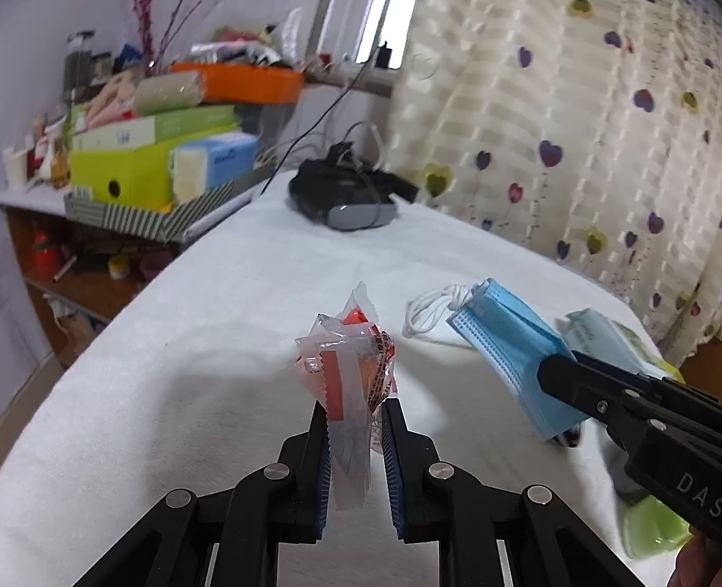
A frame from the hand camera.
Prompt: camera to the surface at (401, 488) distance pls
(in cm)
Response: 7.0

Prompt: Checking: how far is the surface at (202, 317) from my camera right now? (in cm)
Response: 22.5

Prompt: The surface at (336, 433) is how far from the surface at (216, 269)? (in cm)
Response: 23.6

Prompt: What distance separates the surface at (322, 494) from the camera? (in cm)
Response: 7.2

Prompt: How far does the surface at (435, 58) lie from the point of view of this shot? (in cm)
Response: 46.8

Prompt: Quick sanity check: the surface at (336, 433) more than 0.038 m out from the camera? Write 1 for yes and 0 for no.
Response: 1

